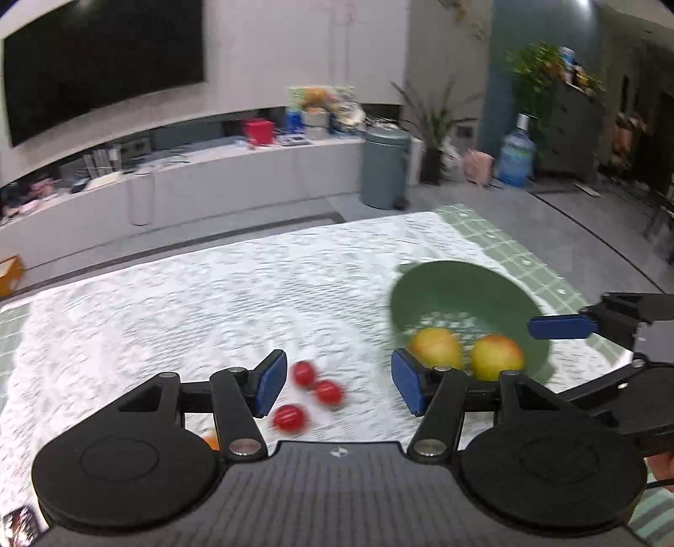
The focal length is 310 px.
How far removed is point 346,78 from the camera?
5.153 feet

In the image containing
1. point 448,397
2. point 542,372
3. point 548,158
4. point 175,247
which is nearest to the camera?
point 448,397

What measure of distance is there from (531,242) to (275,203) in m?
1.388

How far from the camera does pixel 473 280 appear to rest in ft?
1.283

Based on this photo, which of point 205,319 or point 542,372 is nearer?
point 542,372

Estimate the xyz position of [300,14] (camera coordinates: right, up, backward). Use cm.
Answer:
(-20.6, 143.7, -122.6)

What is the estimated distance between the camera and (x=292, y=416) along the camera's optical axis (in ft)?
0.922

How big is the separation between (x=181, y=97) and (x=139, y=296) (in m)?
1.386

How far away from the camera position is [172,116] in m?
1.328

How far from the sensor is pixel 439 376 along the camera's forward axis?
107mm

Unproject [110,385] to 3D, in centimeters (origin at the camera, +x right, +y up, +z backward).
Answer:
(-29.0, -13.2, -30.7)

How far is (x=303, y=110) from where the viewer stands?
155.1 cm

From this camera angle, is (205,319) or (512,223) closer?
(205,319)

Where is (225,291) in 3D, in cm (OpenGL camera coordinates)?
(-17.3, -1.6, -45.9)

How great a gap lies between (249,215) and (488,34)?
2.147 m

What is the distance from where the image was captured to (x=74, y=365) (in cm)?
31.9

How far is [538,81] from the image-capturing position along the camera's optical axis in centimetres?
174.5

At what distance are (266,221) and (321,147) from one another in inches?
19.06

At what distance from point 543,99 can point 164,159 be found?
9.066ft

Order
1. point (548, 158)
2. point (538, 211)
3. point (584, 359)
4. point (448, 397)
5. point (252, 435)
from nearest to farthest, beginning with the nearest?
point (252, 435) → point (448, 397) → point (584, 359) → point (538, 211) → point (548, 158)

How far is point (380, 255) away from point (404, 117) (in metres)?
1.693

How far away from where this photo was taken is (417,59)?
5.258 ft

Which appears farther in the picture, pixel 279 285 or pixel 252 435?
pixel 279 285
